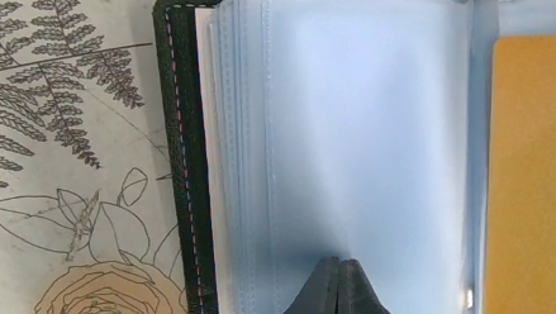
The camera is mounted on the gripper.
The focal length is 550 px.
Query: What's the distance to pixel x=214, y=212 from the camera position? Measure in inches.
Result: 5.7 in
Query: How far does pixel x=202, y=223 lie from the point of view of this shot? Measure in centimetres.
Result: 14.7 cm
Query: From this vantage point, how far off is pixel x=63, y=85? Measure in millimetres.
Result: 147 mm
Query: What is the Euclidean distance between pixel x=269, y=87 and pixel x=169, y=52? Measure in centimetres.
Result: 2.7 cm
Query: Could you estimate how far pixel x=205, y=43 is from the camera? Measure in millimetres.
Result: 140 mm
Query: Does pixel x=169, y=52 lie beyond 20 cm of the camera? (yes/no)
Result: No
